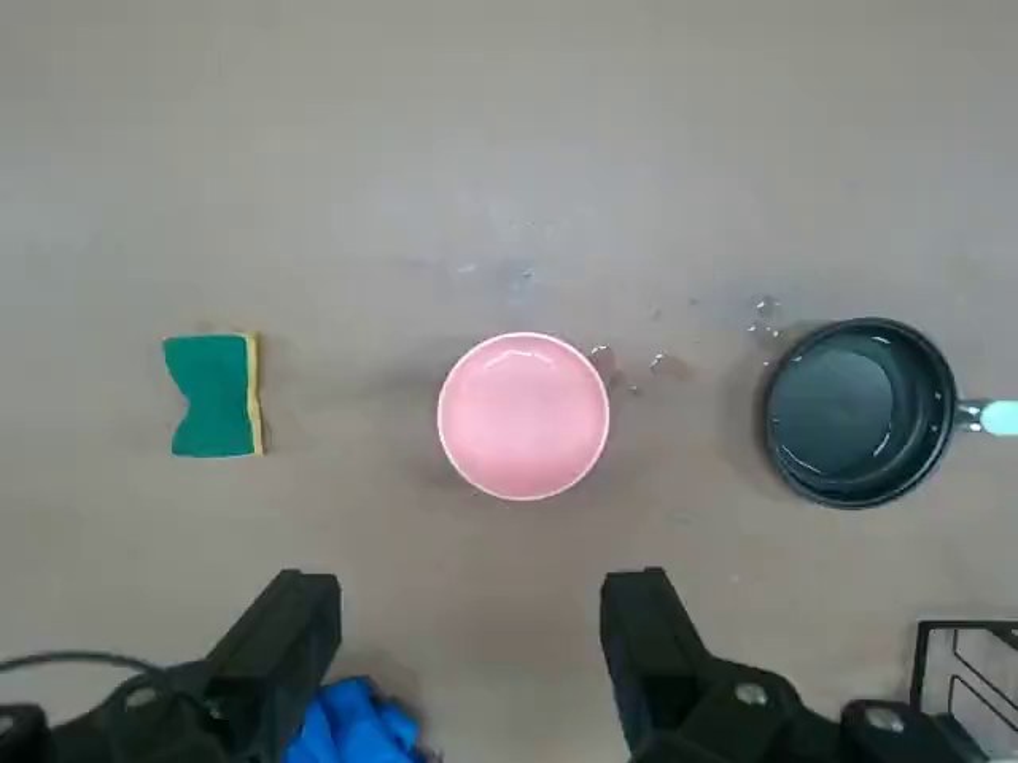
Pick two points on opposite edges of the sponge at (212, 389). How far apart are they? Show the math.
Actual size ≈ 10.4 cm
Edges: (211, 334), (215, 456)
Size in pixels = √((215 − 211)² + (456 − 334)²) = 122 px
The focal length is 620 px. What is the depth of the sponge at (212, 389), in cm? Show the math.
Distance from the camera = focal length × actual size / size in pixels = 620 × 10.4 / 122 = 52.9 cm
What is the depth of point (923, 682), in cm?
57.6
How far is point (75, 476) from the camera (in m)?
0.545
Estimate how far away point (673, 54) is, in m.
0.495
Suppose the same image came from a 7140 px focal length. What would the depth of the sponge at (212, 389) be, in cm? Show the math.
Distance from the camera = focal length × actual size / size in pixels = 7140 × 10.4 / 122 = 608.7 cm
